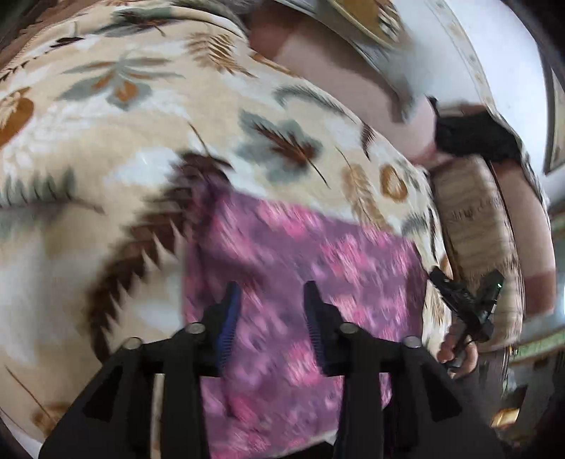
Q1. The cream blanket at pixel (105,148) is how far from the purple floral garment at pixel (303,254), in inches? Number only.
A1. 8.8

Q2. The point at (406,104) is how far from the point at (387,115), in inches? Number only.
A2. 2.9

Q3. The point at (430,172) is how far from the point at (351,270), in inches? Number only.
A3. 31.5

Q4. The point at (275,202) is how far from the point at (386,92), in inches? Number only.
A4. 19.8

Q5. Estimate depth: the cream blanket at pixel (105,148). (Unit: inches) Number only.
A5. 5.5

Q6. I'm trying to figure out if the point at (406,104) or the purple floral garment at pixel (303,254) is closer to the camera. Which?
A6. purple floral garment at pixel (303,254)

